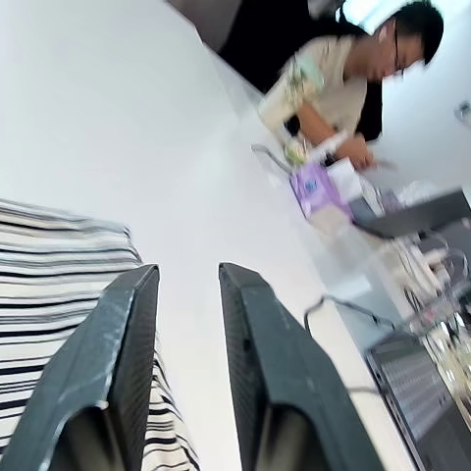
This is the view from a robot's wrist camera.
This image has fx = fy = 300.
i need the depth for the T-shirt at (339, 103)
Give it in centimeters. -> Approximately 118.5 cm
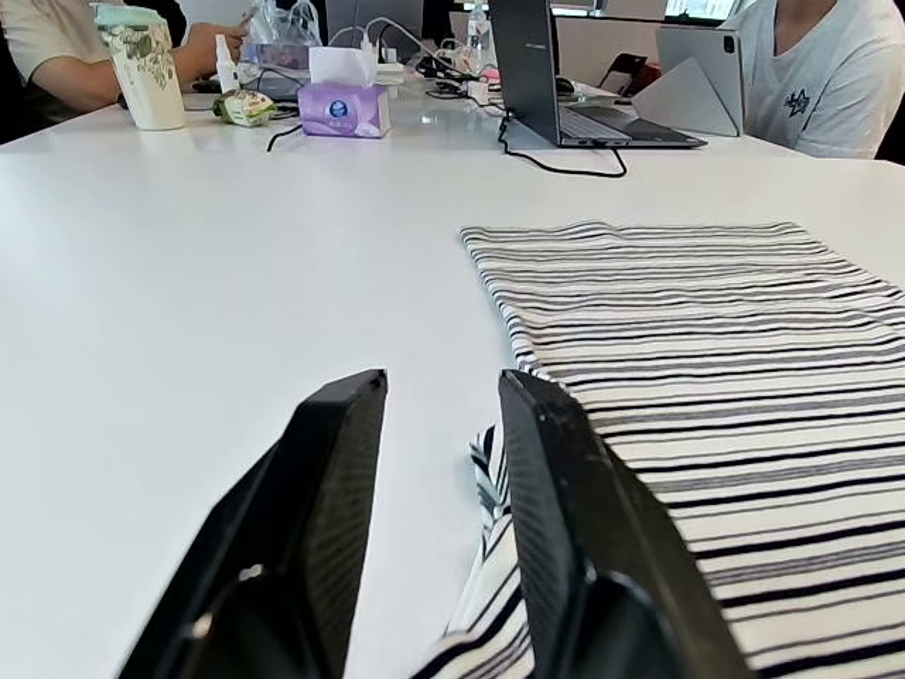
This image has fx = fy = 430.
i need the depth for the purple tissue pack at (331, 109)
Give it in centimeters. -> Approximately 63.1 cm
